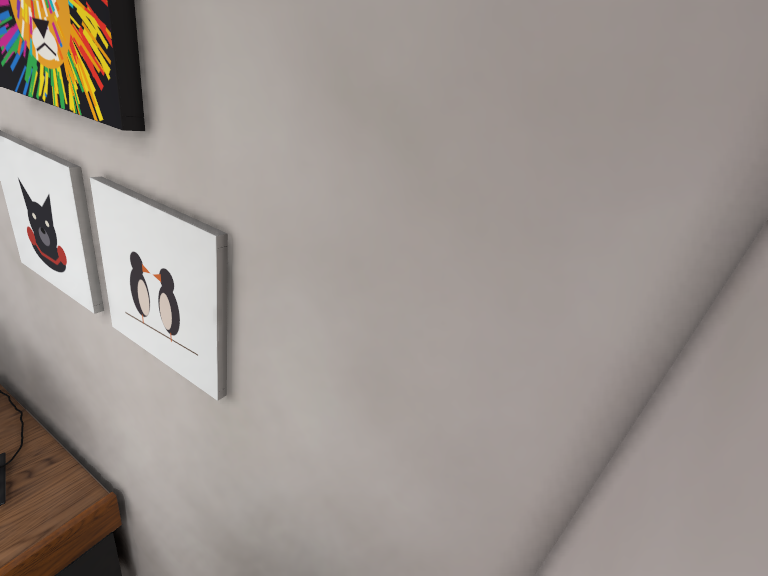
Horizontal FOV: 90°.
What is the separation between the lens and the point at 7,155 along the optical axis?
31.84 inches

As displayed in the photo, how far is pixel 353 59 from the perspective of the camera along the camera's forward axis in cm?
38.5

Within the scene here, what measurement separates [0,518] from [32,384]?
42.5cm

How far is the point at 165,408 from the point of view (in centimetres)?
84.7

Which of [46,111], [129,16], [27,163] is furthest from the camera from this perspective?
[27,163]

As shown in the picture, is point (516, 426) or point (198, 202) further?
point (198, 202)

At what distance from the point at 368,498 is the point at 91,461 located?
1163 mm

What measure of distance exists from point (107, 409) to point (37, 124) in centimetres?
70.9

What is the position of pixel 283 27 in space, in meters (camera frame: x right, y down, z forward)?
(-0.109, -0.282, 0.413)

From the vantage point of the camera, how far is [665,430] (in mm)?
285

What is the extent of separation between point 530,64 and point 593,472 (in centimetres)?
39.1

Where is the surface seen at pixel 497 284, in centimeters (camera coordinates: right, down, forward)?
(11.3, -0.4, 38.1)

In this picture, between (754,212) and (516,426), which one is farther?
(516,426)

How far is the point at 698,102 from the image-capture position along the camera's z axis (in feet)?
0.880

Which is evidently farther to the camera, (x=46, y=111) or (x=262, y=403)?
(x=46, y=111)

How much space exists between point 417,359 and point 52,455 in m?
1.442

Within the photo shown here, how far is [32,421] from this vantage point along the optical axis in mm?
1336

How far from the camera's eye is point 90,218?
2.477ft

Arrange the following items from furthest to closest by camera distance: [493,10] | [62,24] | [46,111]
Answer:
1. [46,111]
2. [62,24]
3. [493,10]

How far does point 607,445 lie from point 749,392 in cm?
19.8

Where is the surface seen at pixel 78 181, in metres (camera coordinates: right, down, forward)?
(-0.574, -0.200, 0.716)

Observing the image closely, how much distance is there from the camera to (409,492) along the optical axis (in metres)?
0.536

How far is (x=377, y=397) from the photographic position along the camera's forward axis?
1.678 feet
